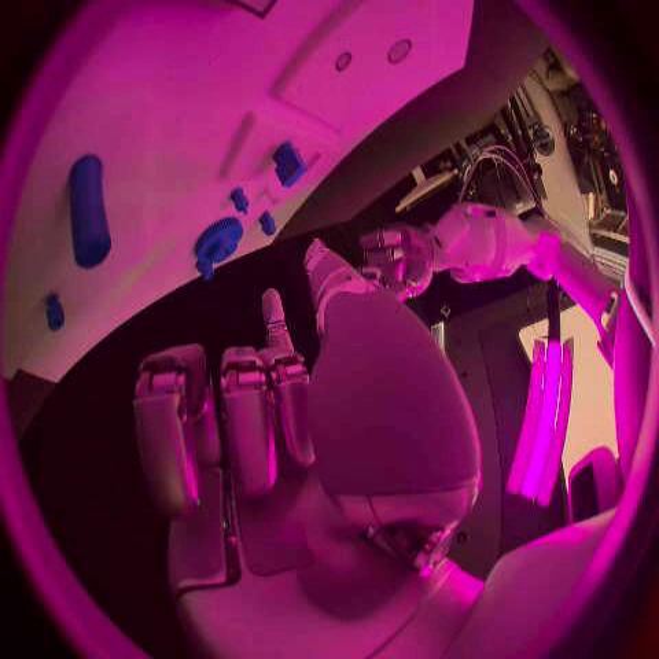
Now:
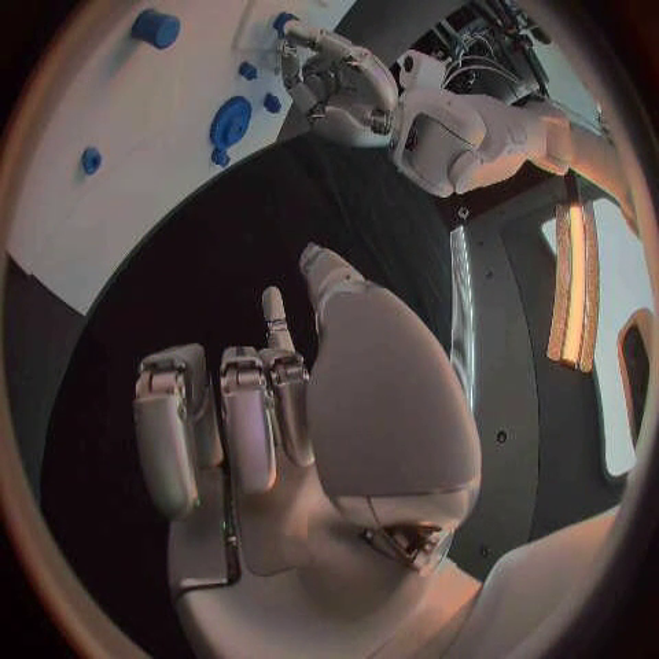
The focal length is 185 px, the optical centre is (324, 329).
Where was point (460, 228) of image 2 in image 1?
[441, 325]
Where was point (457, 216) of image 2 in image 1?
[439, 313]
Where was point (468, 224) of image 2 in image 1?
[449, 322]
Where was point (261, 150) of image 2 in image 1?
[253, 251]
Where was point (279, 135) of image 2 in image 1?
[274, 238]
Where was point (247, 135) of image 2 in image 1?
[238, 243]
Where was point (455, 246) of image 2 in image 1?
[433, 342]
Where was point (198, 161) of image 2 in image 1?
[180, 269]
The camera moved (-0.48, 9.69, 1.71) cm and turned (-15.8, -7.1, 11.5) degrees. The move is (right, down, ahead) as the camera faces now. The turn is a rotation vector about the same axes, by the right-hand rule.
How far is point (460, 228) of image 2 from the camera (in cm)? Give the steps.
In image 1: (441, 325)
Lens distortion: too large to triangulate
Depth ≈ 205.4 cm
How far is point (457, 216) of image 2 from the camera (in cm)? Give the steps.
In image 1: (439, 313)
Lens distortion: too large to triangulate
Depth ≈ 207.9 cm
